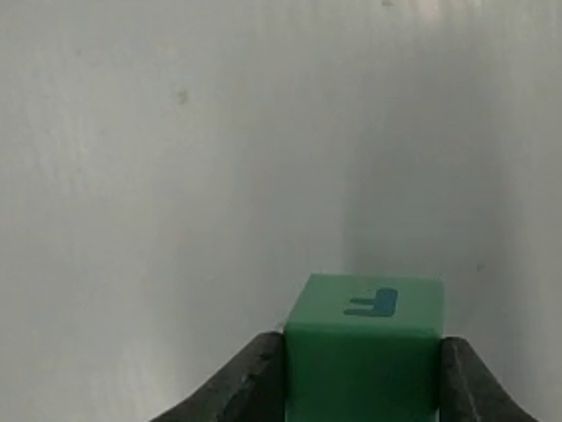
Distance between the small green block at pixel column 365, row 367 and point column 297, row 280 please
I get 49 mm.
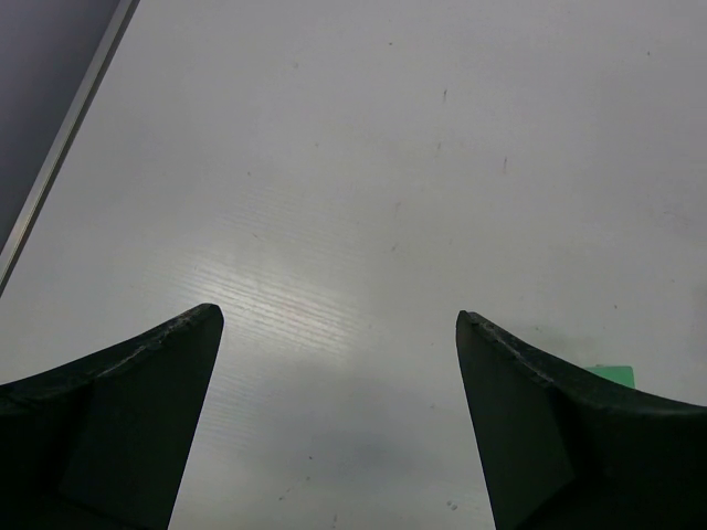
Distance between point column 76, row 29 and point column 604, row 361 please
I get 558 mm.
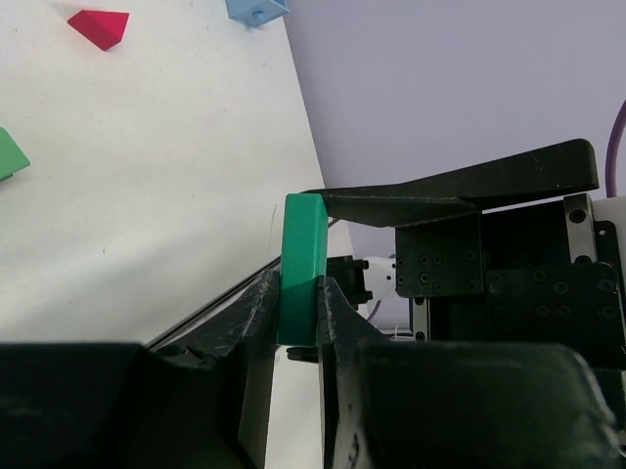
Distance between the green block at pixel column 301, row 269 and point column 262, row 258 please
I get 482 mm.
